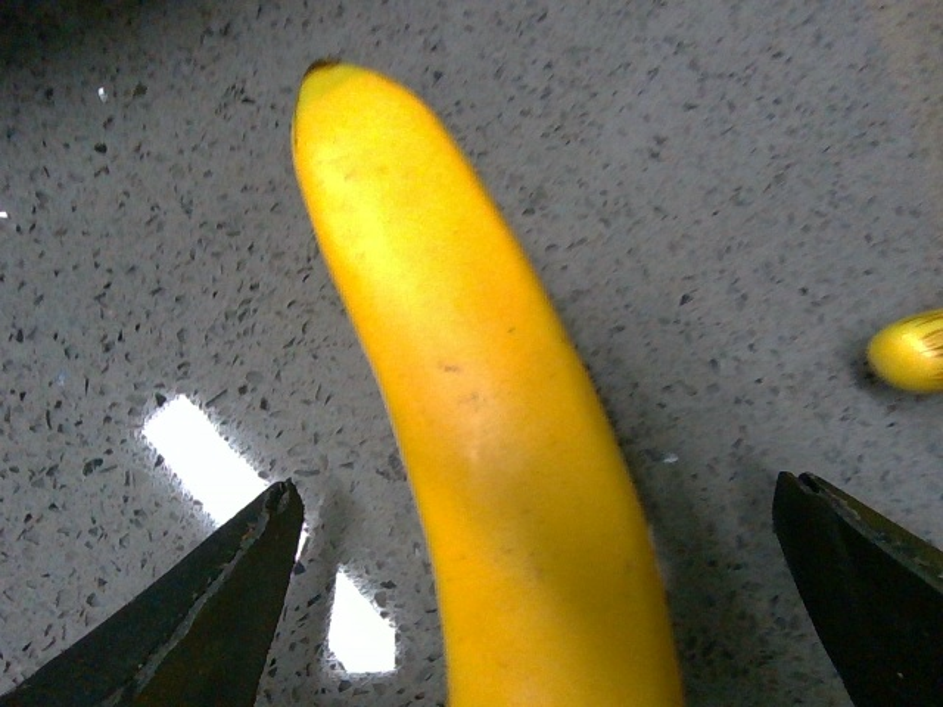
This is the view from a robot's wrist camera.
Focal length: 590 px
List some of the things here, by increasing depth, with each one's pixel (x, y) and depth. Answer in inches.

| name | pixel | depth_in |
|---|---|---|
| small yellow object | [550, 591] | 3.2 |
| small yellow object | [908, 354] | 4.5 |

